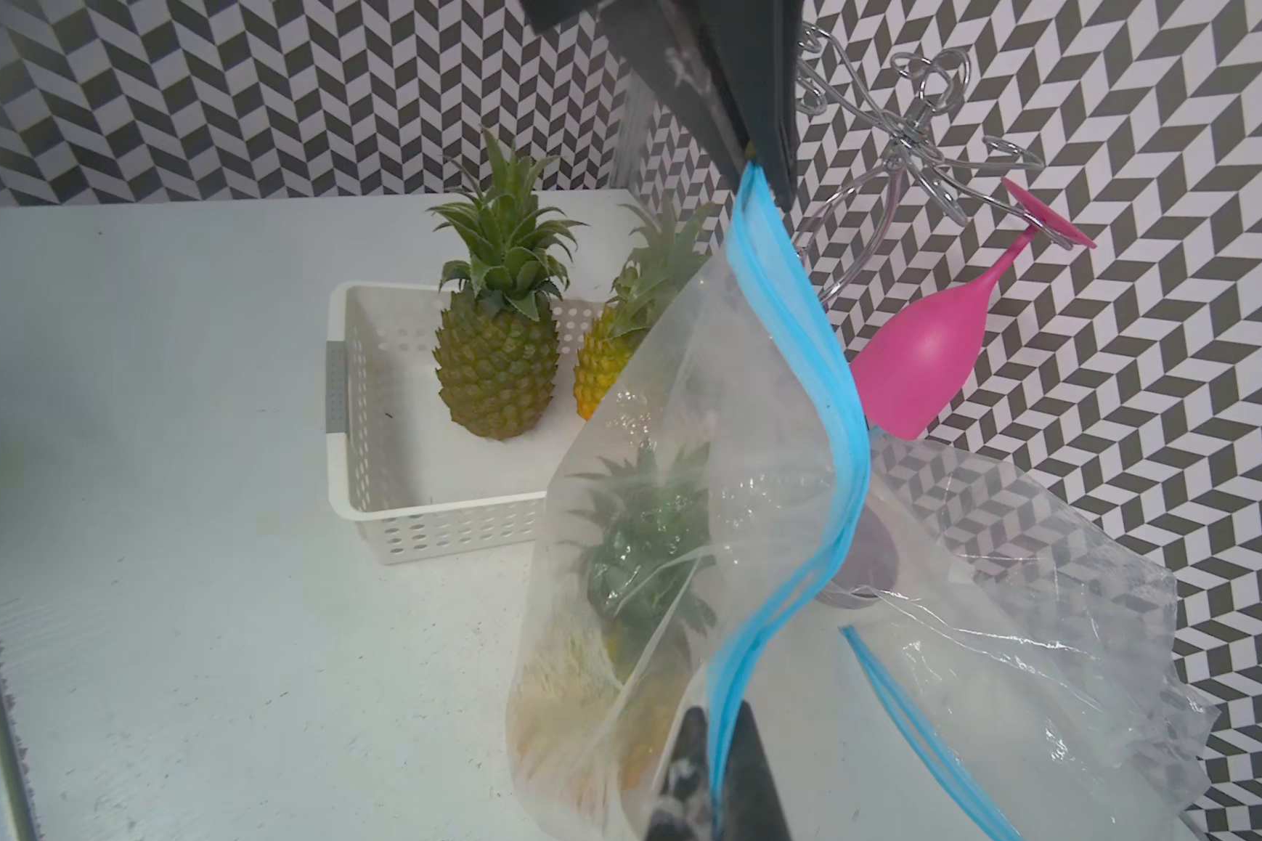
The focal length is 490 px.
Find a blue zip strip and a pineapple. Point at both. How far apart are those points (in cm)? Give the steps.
Blue zip strip: pixel (905, 712), depth ≈ 42.8 cm
Pineapple: pixel (499, 337), depth ≈ 38.1 cm
Offset across the image ≈ 45.0 cm
Depth offset = 42.8 − 38.1 = 4.7 cm
Total distance = √(offset across the image² + depth offset²) = √(45.0² + 4.7²) = 45.2 cm
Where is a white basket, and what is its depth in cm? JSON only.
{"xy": [450, 473], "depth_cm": 42.3}
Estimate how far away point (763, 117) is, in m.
0.150
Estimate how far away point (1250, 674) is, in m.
0.447
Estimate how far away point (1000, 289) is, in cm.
49.2
